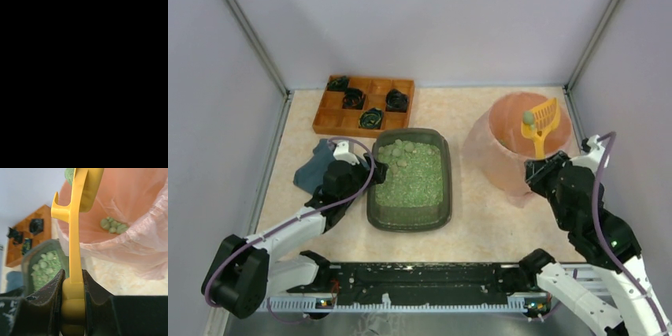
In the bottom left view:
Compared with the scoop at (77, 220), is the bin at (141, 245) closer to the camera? no
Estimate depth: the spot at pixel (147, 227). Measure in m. 0.190
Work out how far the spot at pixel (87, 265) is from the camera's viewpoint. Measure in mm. 523
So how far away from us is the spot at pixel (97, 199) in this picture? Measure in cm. 37.5
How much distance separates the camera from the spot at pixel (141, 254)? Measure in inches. 10.0
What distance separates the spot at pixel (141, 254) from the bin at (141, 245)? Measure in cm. 3.9
